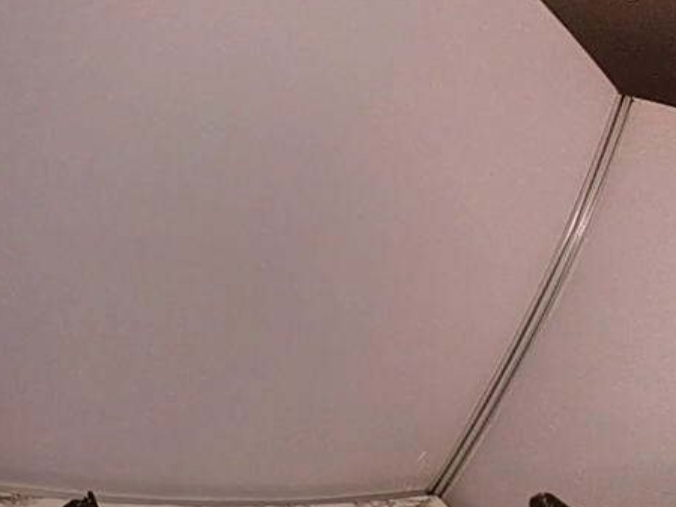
1. Is it the case that the point at x=269, y=3 lies farther from the camera than the point at x=144, y=407?
1: No 2: Yes
1
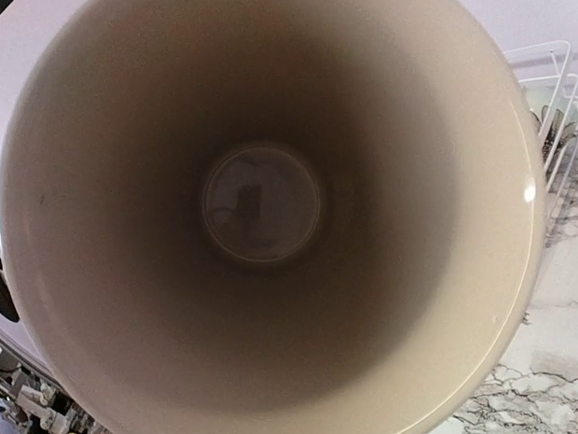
2. Is it the case that the point at x=19, y=63 lies farther from the camera than the point at x=513, y=427?
1: No 2: Yes
2
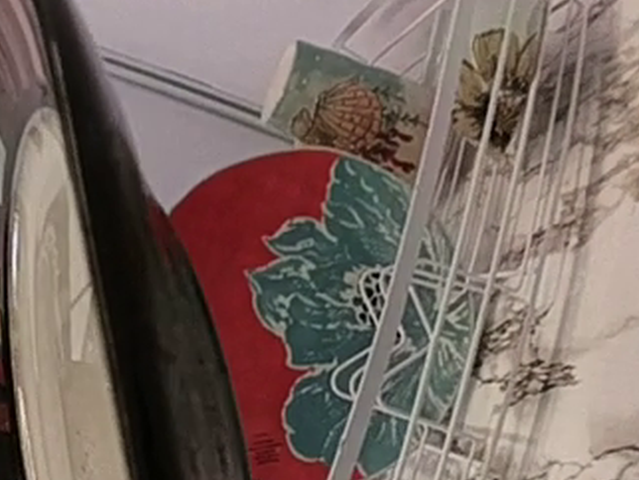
3. Is it the case that the point at x=372, y=379 lies farther from the camera than the point at x=382, y=441?
1: No 2: Yes
1
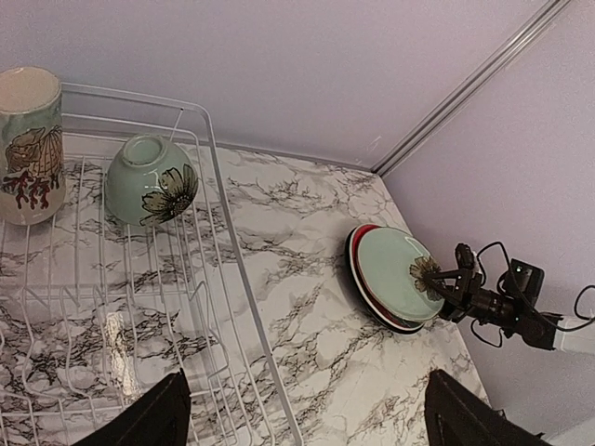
4. Is it the case that the point at x=227, y=89 lies farther from the camera than the point at x=516, y=413?
1: No 2: Yes
1
